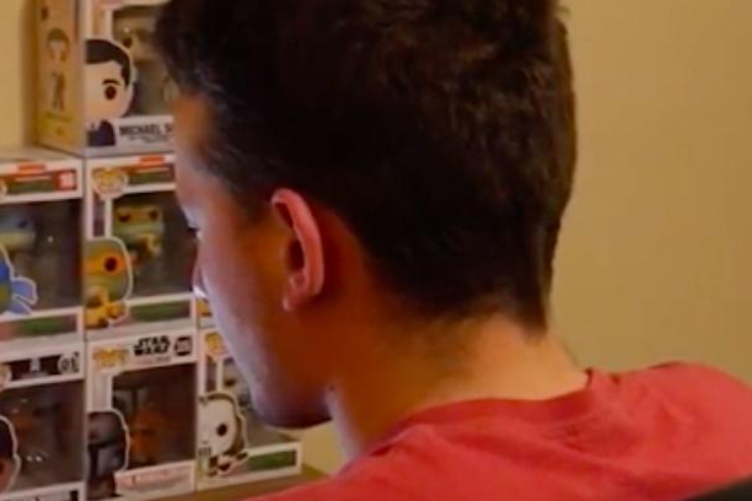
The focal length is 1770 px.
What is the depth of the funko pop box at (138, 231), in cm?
171.3
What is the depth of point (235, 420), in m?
1.79
